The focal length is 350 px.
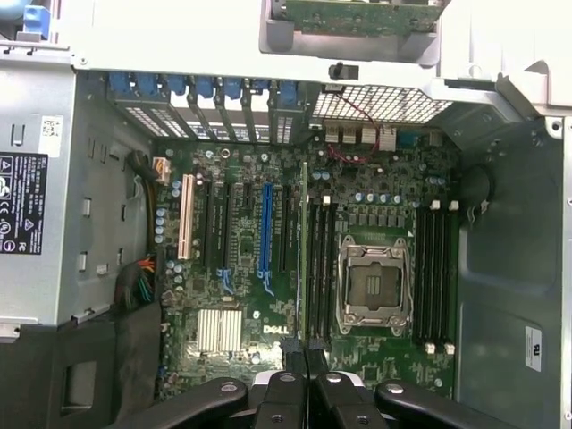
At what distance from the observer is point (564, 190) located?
0.759 feet

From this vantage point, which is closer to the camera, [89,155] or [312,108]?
[89,155]

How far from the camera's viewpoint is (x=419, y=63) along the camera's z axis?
0.40 m

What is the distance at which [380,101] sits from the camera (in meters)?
0.29

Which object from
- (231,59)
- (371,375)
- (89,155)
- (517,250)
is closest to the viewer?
(231,59)

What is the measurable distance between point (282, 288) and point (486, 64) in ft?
1.15

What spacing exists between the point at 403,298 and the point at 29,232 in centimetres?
33.2

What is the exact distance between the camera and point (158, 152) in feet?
1.22

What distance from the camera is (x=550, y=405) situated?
0.770 ft

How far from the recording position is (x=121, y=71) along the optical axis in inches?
8.86

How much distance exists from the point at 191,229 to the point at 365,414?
1.015 ft

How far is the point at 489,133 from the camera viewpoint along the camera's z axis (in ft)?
0.94

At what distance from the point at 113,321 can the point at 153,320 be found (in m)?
0.07

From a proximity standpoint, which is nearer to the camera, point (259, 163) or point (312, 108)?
point (312, 108)

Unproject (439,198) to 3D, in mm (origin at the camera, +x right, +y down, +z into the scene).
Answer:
(166, -21, 377)

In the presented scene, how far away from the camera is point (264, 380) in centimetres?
10.0

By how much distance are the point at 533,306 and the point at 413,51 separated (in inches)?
11.31

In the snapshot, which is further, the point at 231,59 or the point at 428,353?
the point at 428,353

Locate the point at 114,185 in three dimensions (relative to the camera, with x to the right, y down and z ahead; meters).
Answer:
(-0.141, -0.028, 0.291)

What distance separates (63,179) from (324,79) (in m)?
0.18

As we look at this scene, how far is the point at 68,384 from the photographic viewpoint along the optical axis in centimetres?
23.1

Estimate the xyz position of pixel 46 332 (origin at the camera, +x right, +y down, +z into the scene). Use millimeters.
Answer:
(-148, 71, 216)

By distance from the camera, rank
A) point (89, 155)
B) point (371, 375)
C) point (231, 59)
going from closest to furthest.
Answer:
point (231, 59) < point (89, 155) < point (371, 375)
